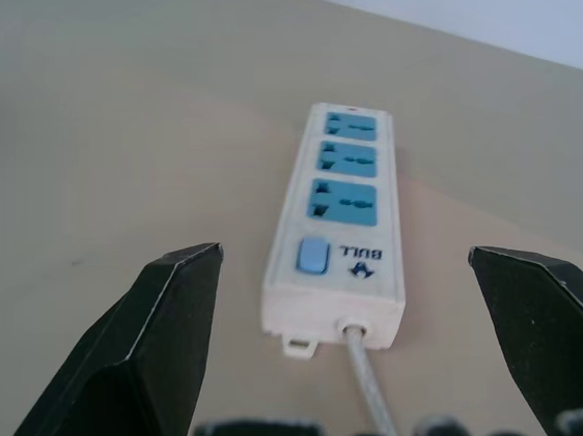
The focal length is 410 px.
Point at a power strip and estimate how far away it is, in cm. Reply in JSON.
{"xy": [335, 268], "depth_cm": 18.2}
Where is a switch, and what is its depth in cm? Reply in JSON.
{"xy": [314, 249], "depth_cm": 18.6}
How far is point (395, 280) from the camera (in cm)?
18.1
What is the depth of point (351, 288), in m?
0.174
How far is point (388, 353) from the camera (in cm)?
19.9
